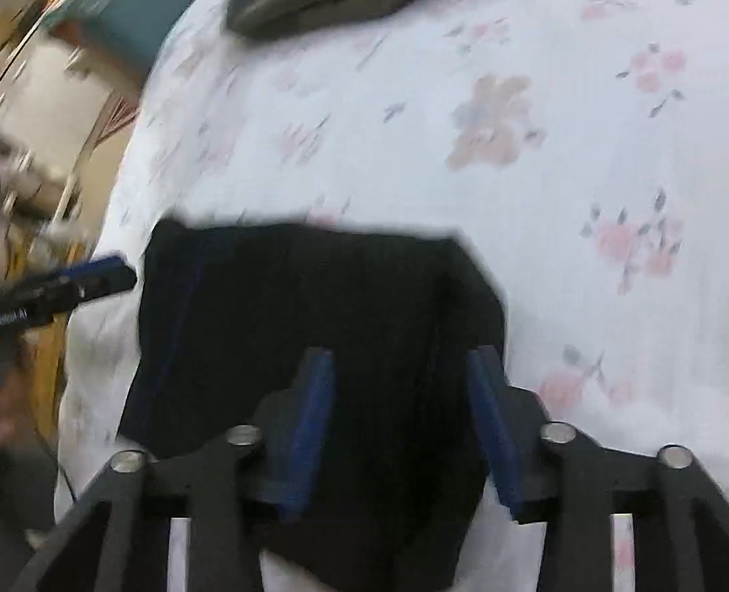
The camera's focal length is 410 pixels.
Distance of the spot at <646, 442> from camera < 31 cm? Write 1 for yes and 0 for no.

1

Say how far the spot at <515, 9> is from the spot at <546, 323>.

Around 21.8 cm

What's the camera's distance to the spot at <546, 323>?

Around 16.3 cm

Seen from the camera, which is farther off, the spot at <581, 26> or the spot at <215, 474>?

The spot at <581, 26>

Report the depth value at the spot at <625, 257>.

Around 15.1 cm

